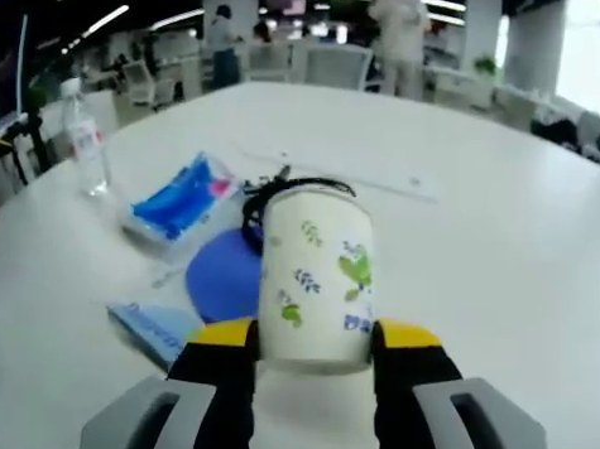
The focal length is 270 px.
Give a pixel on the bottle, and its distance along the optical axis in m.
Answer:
(85, 143), 0.271 m

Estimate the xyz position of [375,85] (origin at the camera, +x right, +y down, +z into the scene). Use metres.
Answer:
(0.689, -1.273, 2.143)

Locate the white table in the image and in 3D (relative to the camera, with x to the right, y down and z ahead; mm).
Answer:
(527,250), at (261, 37, 226)

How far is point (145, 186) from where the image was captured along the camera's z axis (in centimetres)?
33.4

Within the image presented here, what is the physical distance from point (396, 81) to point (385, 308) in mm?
2522

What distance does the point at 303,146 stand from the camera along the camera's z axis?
16.55 inches

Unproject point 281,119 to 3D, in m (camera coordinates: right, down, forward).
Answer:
(-0.042, -0.225, 0.541)

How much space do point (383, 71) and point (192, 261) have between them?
2.472m

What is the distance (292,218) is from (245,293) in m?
0.096

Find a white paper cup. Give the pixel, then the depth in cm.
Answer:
[316,275], 10.6 cm

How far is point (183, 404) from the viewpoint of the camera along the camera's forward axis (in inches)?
2.17

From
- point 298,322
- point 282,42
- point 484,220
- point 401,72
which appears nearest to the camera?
point 298,322

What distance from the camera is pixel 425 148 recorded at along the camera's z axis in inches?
17.05

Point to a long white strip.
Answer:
[388, 180]

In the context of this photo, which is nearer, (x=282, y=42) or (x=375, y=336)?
(x=375, y=336)

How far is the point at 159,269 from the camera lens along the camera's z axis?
21.8 centimetres

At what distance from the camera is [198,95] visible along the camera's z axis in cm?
356.8

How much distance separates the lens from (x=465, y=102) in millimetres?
2144

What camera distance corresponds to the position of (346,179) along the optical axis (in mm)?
340

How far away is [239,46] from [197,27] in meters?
2.166

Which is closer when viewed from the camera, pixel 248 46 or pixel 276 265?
pixel 276 265
